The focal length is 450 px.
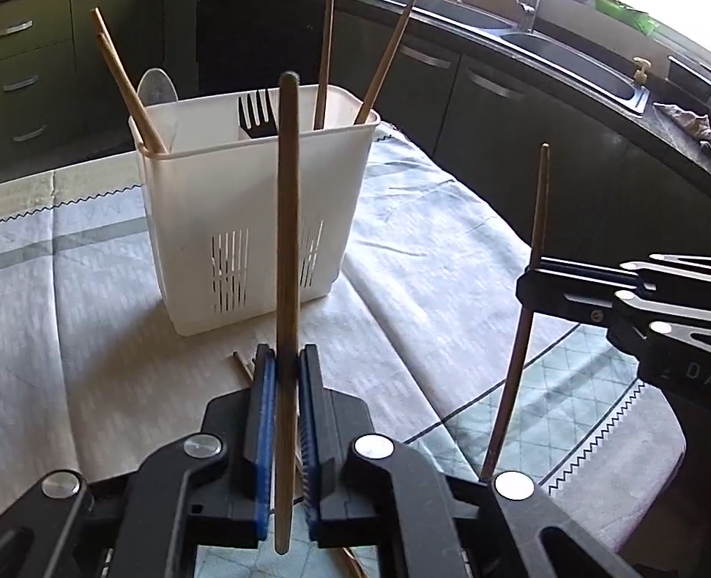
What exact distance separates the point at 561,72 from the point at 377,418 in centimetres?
83.3

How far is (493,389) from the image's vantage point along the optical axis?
34.1 cm

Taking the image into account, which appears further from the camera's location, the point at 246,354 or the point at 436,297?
the point at 436,297

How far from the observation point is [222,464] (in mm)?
78

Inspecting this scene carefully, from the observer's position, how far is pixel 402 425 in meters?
0.30

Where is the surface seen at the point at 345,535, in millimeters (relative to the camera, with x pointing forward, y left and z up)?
(72, 0, -44)

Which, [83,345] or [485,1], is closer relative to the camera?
[83,345]

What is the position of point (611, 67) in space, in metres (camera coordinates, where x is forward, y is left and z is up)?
(1.037, -0.768, 0.601)

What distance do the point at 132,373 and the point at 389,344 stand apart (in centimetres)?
19.3

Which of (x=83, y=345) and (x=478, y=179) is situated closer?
(x=83, y=345)

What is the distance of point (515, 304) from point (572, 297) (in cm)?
25.0

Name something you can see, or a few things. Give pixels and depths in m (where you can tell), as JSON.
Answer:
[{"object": "wooden chopstick", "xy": [286, 239]}, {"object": "white spoon", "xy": [158, 90], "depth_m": 0.226}, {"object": "black fork", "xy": [257, 114], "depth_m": 0.276}, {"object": "white utensil caddy", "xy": [252, 209], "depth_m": 0.256}, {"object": "sink", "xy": [567, 56], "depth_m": 1.041}, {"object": "cloth-covered table", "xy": [10, 327], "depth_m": 0.278}]

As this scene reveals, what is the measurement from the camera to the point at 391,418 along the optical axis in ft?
1.01

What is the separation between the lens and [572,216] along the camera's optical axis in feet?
2.92

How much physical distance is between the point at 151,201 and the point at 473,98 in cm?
86.2

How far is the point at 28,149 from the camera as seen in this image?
4.470ft

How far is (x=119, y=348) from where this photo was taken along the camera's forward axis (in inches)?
11.64

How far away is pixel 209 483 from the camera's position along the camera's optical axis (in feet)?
0.24
